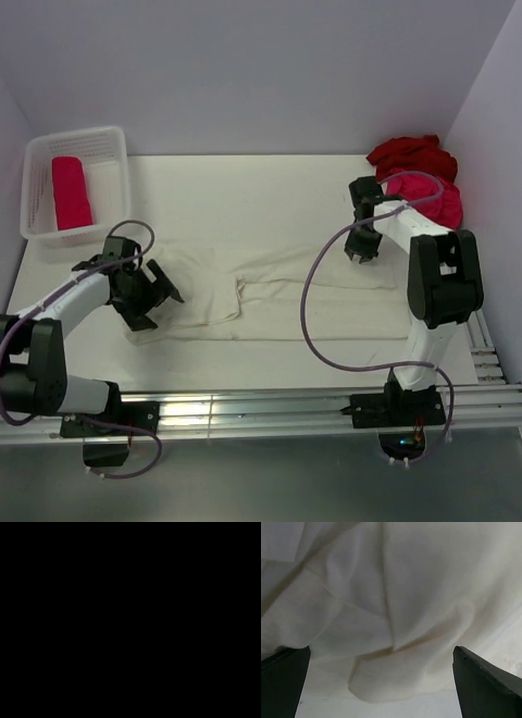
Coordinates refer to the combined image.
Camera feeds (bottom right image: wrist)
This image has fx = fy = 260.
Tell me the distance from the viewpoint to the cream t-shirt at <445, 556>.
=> 14.0 centimeters.
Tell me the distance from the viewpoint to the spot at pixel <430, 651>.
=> 17.2 centimeters.
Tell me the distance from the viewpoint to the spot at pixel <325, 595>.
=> 12.4 centimeters.
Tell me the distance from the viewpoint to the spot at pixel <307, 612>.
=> 12.2 centimeters.
